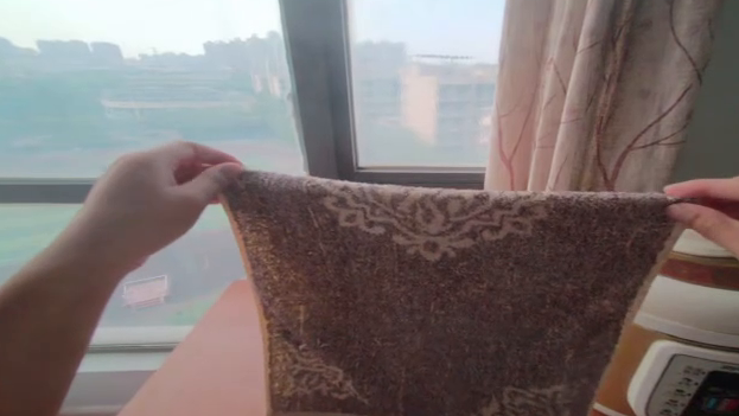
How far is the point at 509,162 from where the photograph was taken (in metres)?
0.66

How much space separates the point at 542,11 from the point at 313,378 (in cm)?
70.8

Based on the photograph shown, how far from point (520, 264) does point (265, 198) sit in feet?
0.66

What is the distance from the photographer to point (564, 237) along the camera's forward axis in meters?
0.24

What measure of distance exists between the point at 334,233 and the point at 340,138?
0.47 m

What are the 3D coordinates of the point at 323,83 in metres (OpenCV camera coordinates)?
(-0.073, -0.279, 0.662)

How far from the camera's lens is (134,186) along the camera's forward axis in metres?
0.24

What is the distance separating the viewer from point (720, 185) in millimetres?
185

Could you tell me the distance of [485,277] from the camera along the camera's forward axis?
278 mm

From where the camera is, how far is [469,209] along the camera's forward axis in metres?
0.25

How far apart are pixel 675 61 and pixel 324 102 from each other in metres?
0.53

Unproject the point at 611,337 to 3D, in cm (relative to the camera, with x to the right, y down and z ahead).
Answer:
(18.1, 13.0, 25.5)

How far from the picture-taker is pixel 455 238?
0.883ft

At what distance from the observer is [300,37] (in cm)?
62.3

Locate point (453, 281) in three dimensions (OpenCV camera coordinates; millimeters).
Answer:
(66, 76, 287)

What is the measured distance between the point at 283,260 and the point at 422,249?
0.12 meters

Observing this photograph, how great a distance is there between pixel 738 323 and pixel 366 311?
0.30 meters

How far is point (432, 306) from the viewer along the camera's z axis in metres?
0.31
